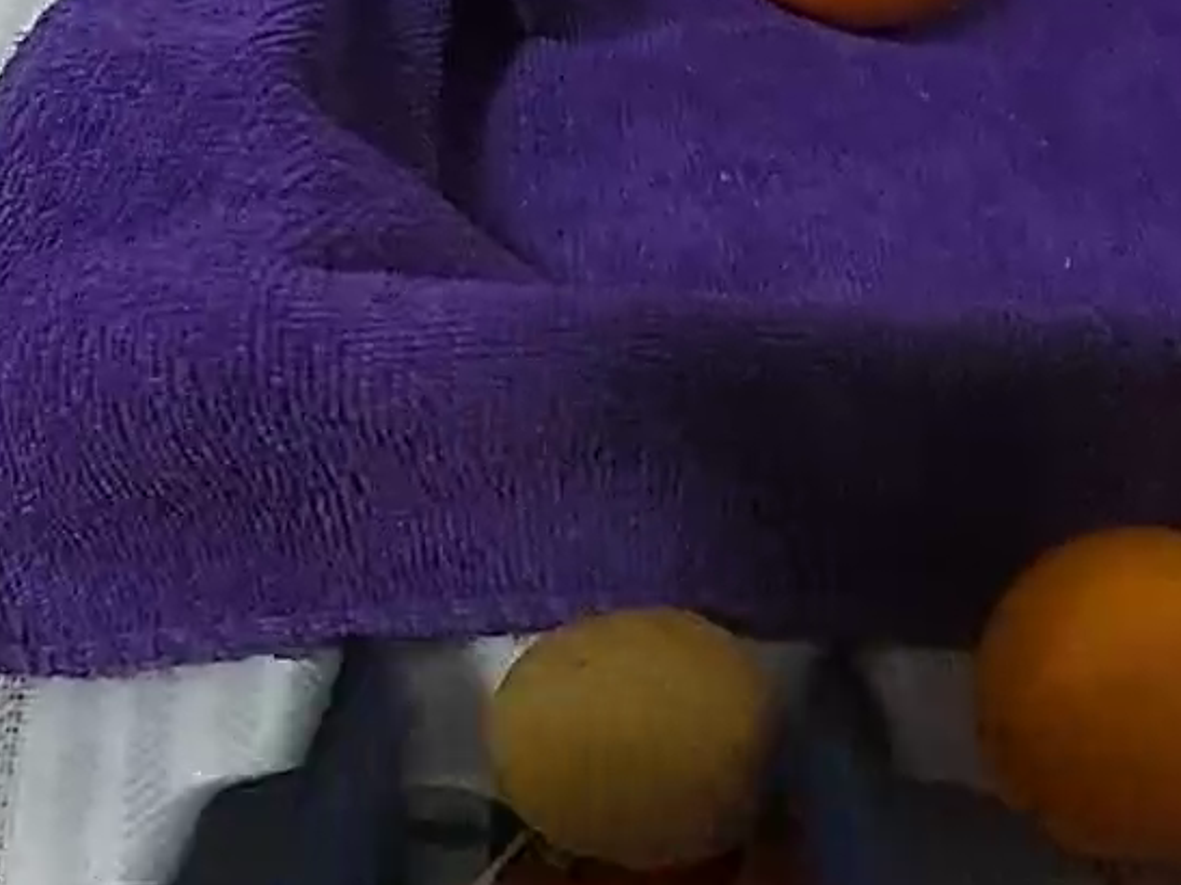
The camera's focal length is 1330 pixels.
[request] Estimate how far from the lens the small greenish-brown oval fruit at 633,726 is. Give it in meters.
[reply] 0.108 m.
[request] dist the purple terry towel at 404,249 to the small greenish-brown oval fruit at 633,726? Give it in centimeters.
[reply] 4.7 cm.
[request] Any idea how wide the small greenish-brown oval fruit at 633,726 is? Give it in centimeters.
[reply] 2.4 cm.
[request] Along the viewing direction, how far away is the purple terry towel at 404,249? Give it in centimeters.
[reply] 12.0 cm.
